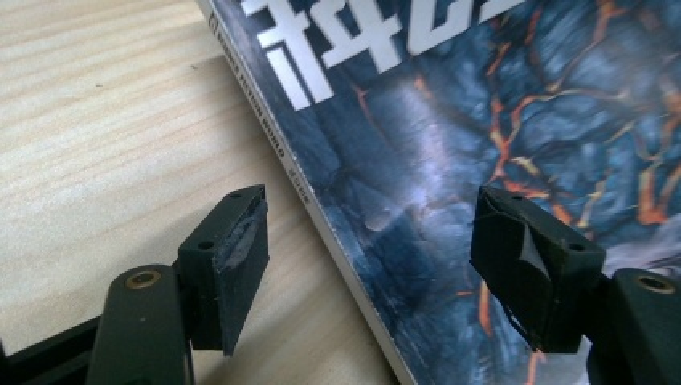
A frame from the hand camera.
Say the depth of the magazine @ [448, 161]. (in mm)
116 mm
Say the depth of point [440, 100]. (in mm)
114 mm
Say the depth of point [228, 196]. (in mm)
80 mm
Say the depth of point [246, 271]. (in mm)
71 mm
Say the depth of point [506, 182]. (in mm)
123 mm
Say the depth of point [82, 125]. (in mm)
108 mm
